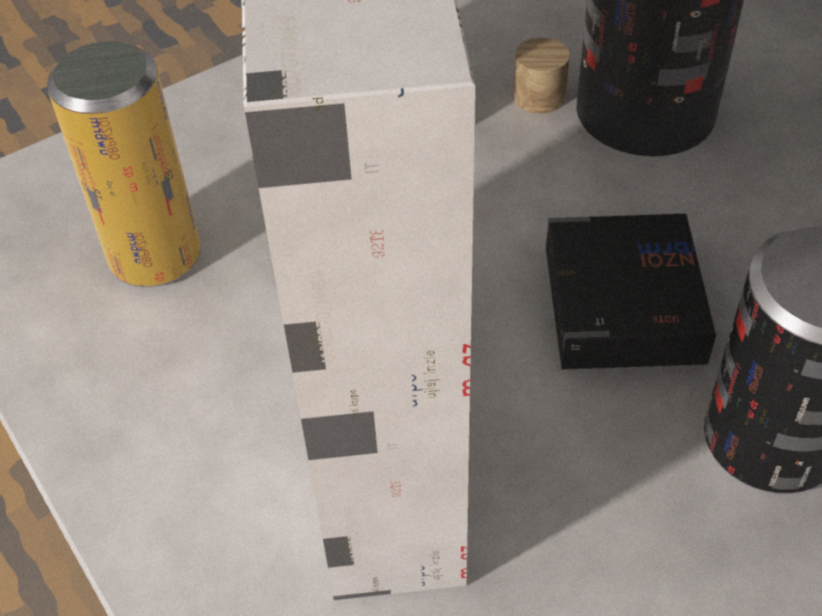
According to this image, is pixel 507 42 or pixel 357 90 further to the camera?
pixel 507 42

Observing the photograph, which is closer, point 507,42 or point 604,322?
point 604,322

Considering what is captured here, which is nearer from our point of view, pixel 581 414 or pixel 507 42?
pixel 581 414

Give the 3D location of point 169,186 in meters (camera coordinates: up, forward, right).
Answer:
(0.063, 0.594, -0.125)

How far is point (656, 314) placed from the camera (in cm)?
58.4

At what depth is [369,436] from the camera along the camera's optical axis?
41.8 cm

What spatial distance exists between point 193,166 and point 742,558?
0.393 m

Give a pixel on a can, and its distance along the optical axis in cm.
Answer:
(126,161), 56.5 cm

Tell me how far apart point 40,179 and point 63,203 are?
0.092 ft

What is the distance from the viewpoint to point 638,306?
23.13 inches

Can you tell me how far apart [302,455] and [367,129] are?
291 millimetres

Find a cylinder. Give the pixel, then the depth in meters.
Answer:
(540, 74), 0.702 meters

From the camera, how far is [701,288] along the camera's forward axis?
594 mm

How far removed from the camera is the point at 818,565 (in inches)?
20.50

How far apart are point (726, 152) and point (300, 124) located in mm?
456

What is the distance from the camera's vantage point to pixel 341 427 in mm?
411

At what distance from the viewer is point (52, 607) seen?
1.322m

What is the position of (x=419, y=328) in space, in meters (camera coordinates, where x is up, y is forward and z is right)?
(-0.007, 0.373, 0.003)

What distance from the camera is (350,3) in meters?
0.321
